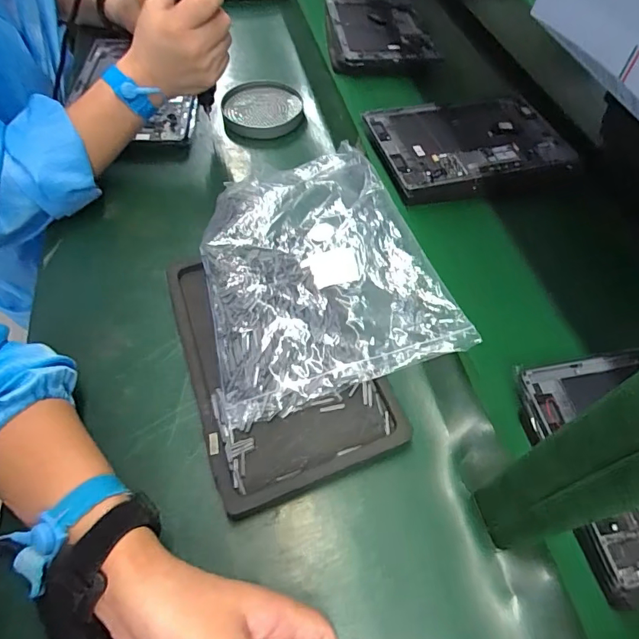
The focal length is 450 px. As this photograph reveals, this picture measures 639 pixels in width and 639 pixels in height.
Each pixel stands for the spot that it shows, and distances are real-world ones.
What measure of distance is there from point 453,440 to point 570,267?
323mm

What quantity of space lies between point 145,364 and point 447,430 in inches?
10.91

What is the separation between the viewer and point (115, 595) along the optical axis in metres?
0.266

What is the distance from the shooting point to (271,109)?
0.617 meters

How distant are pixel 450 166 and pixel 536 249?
158mm

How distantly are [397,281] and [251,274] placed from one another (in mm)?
145

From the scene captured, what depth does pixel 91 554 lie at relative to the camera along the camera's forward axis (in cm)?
27.6

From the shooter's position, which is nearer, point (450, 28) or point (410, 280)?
point (410, 280)

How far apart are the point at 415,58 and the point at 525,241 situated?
37.8 cm

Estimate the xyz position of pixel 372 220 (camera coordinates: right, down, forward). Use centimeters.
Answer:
(5.8, -10.9, 47.3)

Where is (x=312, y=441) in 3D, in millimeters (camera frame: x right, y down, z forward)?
(-4, 96, 381)

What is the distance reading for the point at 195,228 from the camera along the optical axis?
1.677 feet

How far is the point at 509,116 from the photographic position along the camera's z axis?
0.625 meters

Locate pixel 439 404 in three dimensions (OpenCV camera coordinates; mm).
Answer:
(109, 73, 408)

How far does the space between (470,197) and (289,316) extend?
0.978 ft

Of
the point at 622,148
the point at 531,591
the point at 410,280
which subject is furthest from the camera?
the point at 622,148

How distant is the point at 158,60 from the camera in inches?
18.23

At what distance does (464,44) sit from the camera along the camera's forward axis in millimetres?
695

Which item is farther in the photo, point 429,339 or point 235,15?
point 235,15

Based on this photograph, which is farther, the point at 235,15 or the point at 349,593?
the point at 235,15

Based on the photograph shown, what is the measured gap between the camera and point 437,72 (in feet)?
2.239

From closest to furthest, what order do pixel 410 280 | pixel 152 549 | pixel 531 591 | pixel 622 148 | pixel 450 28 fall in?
pixel 152 549, pixel 531 591, pixel 410 280, pixel 622 148, pixel 450 28

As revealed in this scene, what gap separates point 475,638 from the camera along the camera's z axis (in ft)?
1.055
